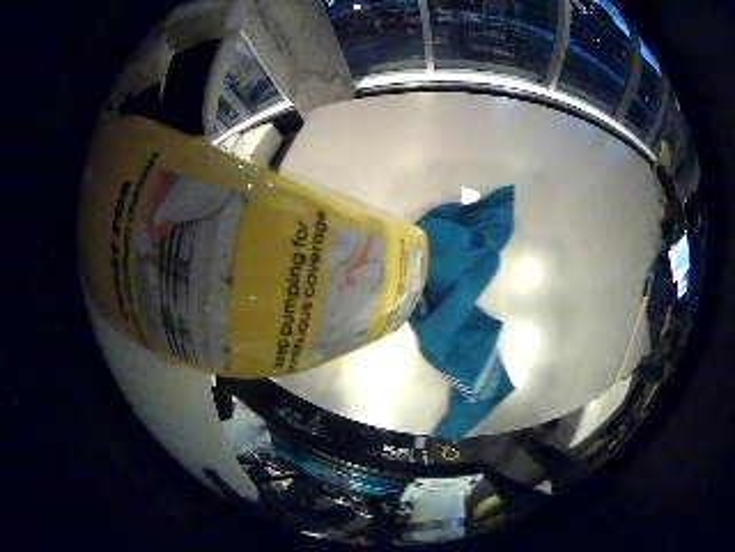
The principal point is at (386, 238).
Depth estimate for the spot at (476, 357), please. Roughly is fine. Answer: Roughly 0.20 metres.
the depth at the spot at (366, 189)? Roughly is fine. Answer: Roughly 0.41 metres.
At what distance from the camera does the spot at (538, 205) appear? Roughly is fine. Answer: Roughly 0.31 metres.
How far into the scene is the spot at (453, 376), counting from the camera? Roughly is fine. Answer: Roughly 0.18 metres.
How far does the spot at (366, 189) sit from the spot at (320, 93)? Roughly is fine. Answer: Roughly 1.35 metres.
Depth check: which is nearer the camera, the spot at (269, 159) or the spot at (347, 157)? Answer: The spot at (347, 157).
Looking at this photo, what's the depth of the spot at (320, 93)? Roughly is fine. Answer: Roughly 1.11 metres.
